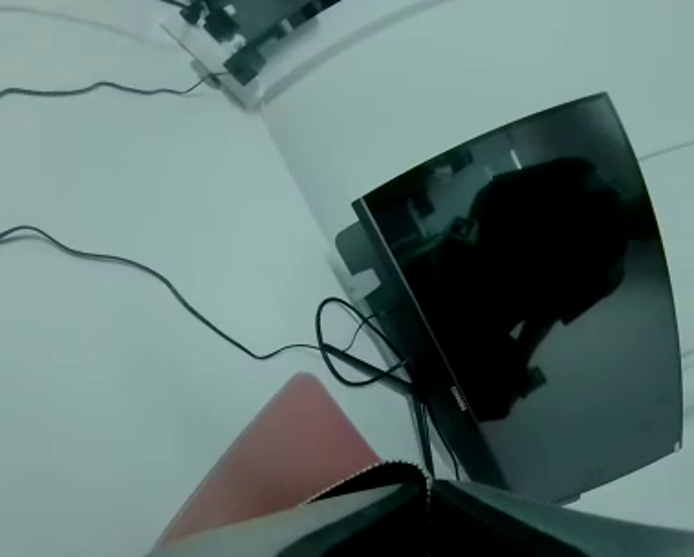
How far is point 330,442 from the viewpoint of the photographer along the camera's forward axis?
263 millimetres

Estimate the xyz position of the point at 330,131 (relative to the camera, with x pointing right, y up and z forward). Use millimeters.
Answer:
(-44, 304, 579)

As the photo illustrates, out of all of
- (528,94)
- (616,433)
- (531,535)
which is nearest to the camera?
(531,535)

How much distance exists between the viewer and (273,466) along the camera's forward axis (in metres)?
0.20

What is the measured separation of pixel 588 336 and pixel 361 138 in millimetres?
542

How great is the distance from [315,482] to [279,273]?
0.24 m

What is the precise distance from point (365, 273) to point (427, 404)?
0.27 meters

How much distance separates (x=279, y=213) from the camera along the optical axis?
0.43 meters

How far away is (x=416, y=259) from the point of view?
0.35m

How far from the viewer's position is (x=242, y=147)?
43.0cm

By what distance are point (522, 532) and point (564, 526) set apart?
0.040 ft

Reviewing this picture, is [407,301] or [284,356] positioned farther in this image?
[407,301]

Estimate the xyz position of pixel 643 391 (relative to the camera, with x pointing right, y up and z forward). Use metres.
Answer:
(0.443, -0.150, 0.240)

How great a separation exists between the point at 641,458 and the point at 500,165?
56.0 cm

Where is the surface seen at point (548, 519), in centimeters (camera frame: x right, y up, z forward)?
(5.2, -6.5, 4.3)

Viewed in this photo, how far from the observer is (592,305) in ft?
0.89

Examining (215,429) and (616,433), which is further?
(616,433)

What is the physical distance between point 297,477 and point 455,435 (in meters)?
0.39

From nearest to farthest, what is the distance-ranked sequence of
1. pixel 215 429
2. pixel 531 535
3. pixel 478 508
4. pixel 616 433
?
pixel 531 535, pixel 478 508, pixel 215 429, pixel 616 433

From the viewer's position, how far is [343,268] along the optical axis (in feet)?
1.65

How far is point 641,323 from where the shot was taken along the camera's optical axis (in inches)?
9.52

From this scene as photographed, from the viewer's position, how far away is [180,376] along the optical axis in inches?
7.49

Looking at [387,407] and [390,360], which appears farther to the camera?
[390,360]
